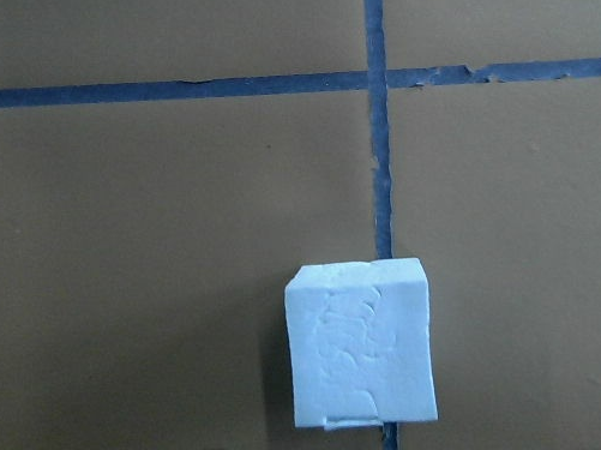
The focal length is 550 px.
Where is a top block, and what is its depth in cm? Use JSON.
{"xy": [358, 315], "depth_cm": 23.0}
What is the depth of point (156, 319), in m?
0.290
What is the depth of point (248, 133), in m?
0.291
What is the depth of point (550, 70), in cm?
28.9
